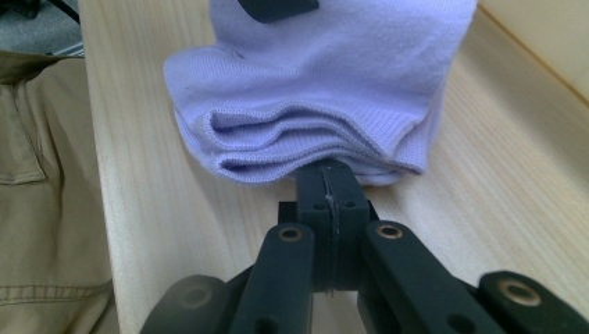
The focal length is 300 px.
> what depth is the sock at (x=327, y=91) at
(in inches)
The depth is 3.6 inches.
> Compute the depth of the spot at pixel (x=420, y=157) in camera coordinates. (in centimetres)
Its depth is about 8.9 centimetres.
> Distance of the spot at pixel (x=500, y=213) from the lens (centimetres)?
Approximately 10.7 centimetres.
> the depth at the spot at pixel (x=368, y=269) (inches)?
Its depth is about 2.8 inches.
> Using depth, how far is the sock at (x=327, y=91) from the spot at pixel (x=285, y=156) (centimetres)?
My estimate is 2.4 centimetres.
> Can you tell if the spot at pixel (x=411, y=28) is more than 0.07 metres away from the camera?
yes
